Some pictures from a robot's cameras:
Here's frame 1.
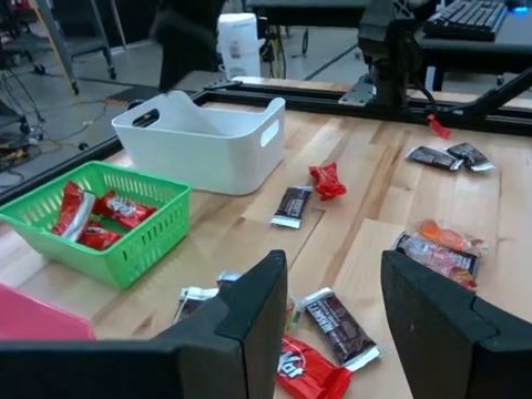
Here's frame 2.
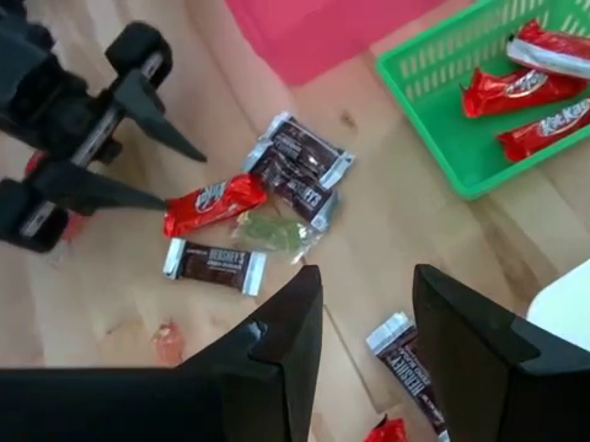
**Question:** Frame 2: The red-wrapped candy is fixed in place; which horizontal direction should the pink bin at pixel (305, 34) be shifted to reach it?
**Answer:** Right

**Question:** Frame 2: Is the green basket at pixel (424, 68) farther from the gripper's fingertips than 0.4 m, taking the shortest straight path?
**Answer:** No

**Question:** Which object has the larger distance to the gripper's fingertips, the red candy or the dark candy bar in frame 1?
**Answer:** The red candy

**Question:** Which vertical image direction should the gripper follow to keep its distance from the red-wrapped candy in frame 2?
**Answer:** Down

